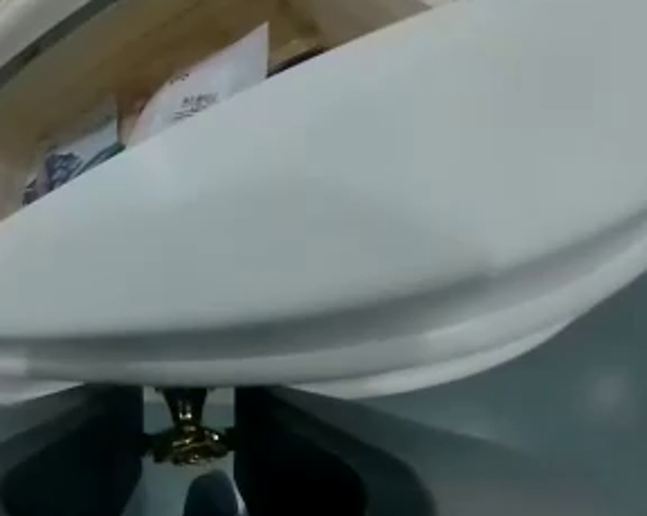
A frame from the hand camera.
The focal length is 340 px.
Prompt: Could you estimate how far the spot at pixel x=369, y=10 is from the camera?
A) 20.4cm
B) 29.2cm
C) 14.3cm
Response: C

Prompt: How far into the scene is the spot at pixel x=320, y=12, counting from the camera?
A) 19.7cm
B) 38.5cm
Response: A

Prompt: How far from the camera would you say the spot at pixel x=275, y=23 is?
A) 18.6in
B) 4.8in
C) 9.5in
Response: C

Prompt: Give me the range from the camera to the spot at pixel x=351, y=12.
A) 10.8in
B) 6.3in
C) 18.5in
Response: B

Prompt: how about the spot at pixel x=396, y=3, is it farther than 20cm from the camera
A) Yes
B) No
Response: B

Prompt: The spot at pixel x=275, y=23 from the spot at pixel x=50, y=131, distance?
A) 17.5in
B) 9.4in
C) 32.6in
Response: B

